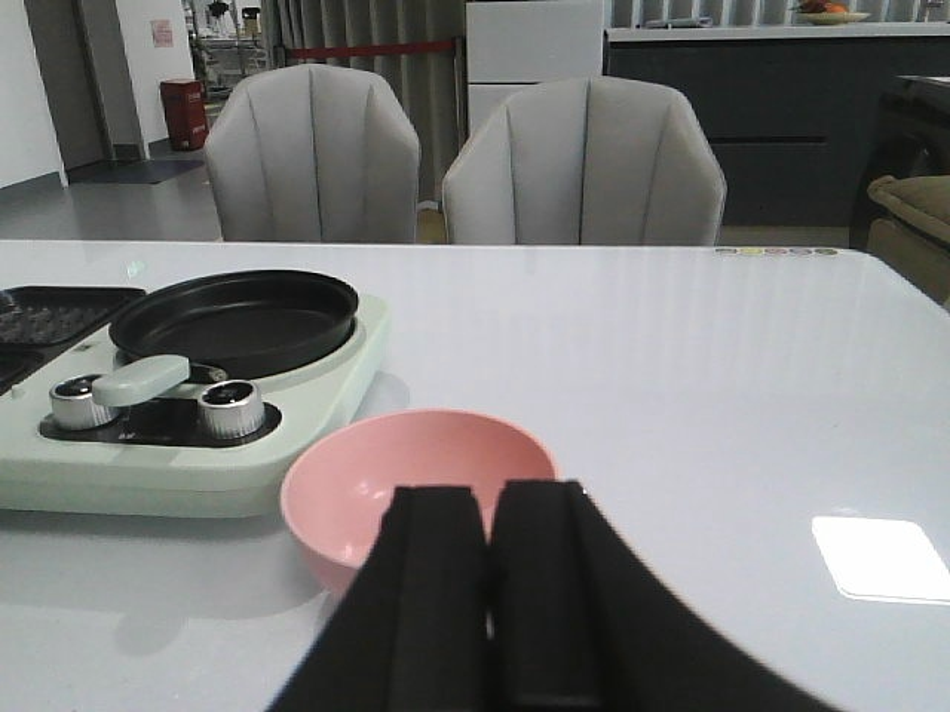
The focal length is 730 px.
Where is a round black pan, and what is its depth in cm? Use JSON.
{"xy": [264, 322], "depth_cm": 54.8}
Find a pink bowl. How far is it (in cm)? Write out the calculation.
Location: (337, 488)
Opposite edges: (294, 533), (521, 430)
Size in pixels = √((521 − 294)² + (533 − 430)²) = 249 px
Actual size ≈ 12.9 cm
Depth = focal length × actual size / size in pixels = 730 × 12.9 / 249 = 37.8 cm
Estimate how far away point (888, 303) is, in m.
0.698
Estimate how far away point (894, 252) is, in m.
1.489
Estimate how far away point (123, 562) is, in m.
0.390
